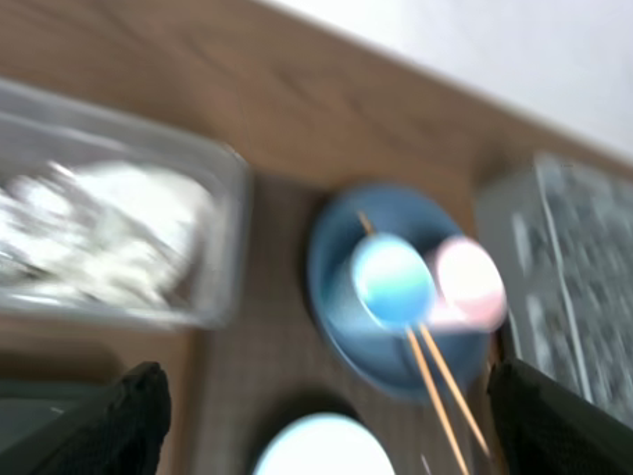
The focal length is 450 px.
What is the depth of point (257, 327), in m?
0.393
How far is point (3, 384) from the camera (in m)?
0.298
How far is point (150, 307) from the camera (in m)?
0.336
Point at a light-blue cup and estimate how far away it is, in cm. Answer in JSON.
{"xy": [383, 295], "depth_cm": 38.4}
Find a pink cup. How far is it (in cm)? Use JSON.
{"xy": [467, 309], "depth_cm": 40.2}
